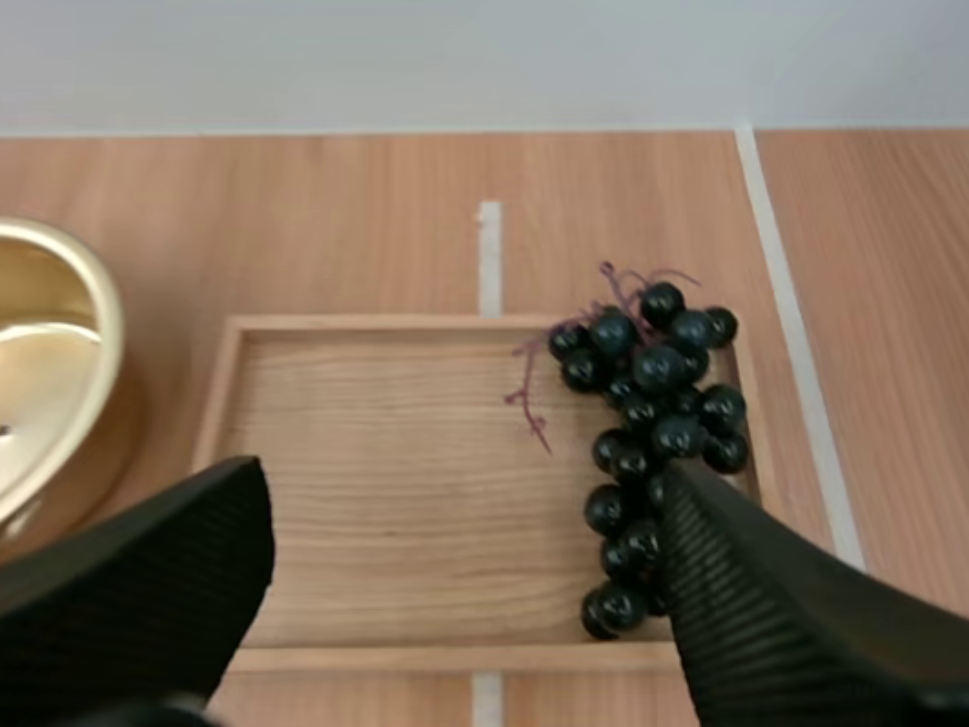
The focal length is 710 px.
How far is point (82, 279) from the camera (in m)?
0.305
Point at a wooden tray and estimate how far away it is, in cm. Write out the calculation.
Position in the image: (438, 549)
Edge pixels: (435, 317), (435, 669)
Size in the image = 669 - 317 = 352 px
Real size ≈ 15.7 cm
Distance = focal length * real size / size in the image = 710 * 15.7 / 352 = 31.7 cm
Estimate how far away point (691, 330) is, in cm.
30.6
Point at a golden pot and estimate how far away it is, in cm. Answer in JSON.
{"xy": [77, 452], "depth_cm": 27.3}
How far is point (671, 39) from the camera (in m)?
0.398
